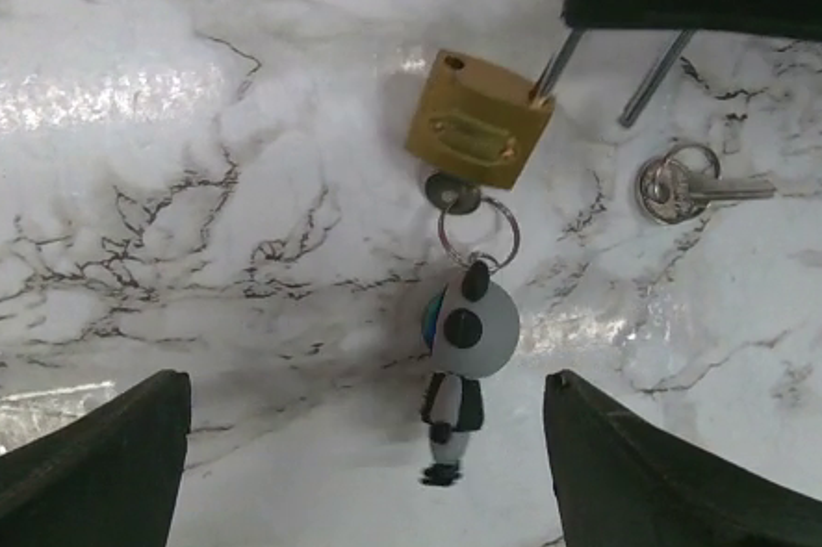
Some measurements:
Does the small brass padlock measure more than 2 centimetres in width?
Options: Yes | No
Yes
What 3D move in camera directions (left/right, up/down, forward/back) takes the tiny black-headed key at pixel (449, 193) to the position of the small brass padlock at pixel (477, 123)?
right: 0.5 centimetres, then up: 1.4 centimetres, then back: 1.9 centimetres
